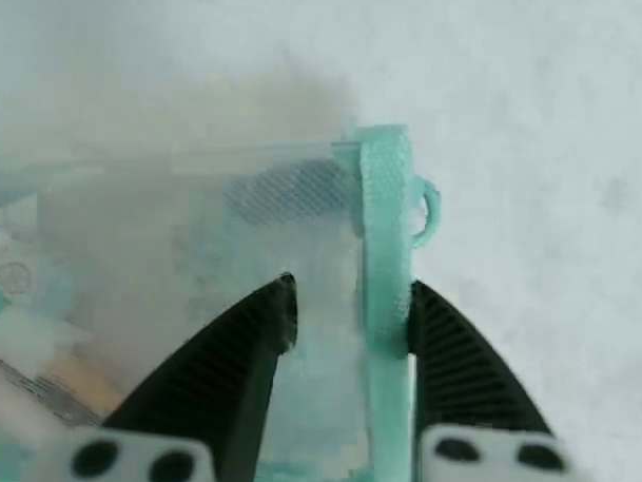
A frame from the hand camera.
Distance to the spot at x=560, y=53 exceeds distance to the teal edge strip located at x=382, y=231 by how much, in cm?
2.3 cm
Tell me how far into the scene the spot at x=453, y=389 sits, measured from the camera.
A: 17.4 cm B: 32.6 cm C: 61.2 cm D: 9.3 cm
D
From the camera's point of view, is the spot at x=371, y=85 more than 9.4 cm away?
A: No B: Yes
B
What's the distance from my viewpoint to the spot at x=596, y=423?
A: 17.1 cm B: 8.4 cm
A
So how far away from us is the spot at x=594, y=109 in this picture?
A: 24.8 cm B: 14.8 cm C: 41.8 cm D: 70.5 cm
B
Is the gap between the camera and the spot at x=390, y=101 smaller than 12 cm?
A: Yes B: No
B
